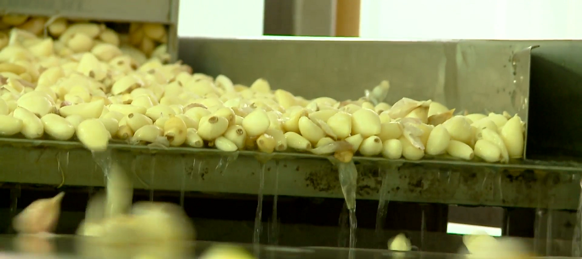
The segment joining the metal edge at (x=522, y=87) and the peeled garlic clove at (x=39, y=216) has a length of 0.341 m.
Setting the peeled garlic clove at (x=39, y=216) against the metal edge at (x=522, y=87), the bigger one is the metal edge.
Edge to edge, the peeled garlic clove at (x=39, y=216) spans 0.017 m.
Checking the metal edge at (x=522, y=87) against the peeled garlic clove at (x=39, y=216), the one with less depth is the peeled garlic clove.
